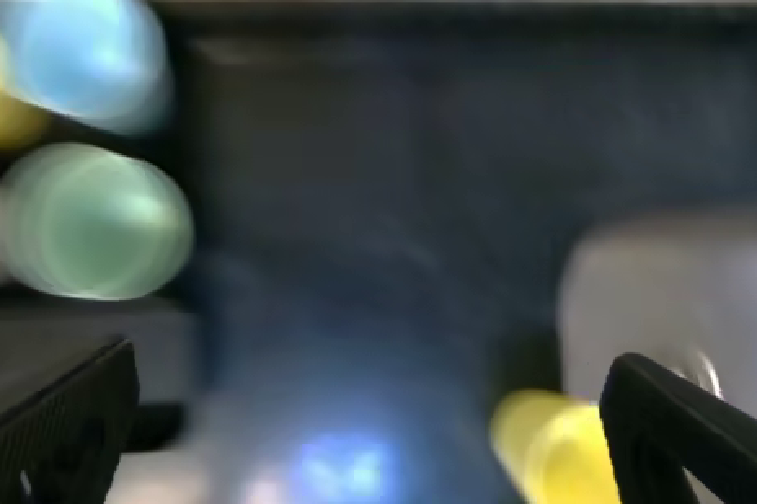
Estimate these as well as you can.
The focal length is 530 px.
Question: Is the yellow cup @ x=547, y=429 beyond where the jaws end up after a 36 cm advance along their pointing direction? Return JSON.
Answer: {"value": false}

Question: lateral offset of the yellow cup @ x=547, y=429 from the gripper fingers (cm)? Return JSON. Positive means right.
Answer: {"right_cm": 10.4}

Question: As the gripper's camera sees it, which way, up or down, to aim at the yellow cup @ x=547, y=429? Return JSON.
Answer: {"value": "down"}

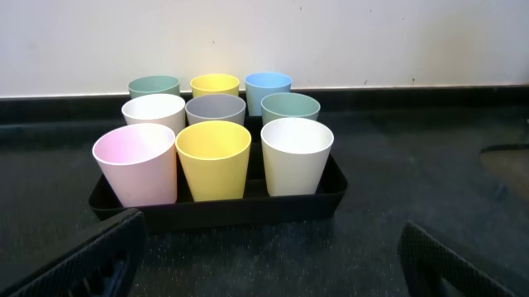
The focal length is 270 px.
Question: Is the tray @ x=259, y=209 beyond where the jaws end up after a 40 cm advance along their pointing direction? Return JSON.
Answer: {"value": false}

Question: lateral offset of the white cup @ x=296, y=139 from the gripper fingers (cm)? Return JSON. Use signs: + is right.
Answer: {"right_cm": 3.1}

